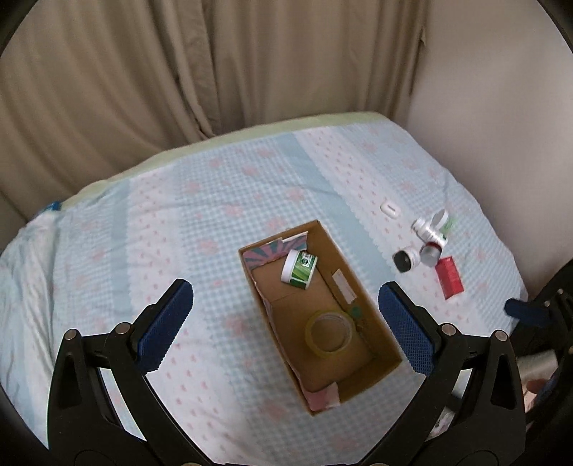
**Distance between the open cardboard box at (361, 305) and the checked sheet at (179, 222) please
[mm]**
The vector from the open cardboard box at (361, 305) to the checked sheet at (179, 222) has a length of 487 mm.

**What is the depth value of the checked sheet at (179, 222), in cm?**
Relative to the camera, the checked sheet at (179, 222) sits at a depth of 54.7 cm.

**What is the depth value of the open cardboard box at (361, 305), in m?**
In this image, the depth of the open cardboard box at (361, 305) is roughly 0.369 m.

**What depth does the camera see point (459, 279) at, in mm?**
Point (459, 279) appears at a camera distance of 427 mm.

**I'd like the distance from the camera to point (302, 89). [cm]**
Point (302, 89) is at a depth of 72.7 cm.

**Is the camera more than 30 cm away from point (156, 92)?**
Yes.

